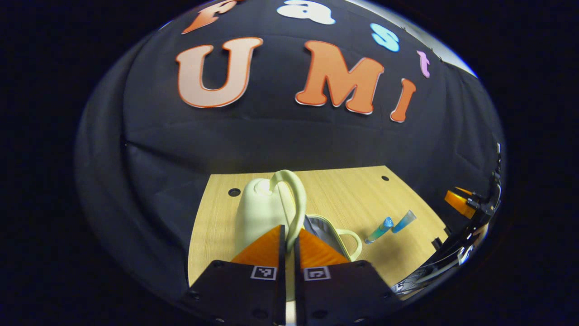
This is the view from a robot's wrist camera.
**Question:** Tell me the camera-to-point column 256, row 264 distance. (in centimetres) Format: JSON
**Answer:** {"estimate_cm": 7.2}

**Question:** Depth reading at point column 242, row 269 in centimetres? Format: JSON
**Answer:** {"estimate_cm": 6.1}

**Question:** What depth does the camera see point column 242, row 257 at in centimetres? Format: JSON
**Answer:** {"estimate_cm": 7.9}

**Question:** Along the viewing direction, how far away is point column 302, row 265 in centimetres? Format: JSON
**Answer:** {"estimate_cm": 7.1}

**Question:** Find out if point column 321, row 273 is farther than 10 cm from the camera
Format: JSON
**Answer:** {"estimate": false}

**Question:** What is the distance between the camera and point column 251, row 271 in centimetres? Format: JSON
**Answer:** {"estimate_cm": 6.0}

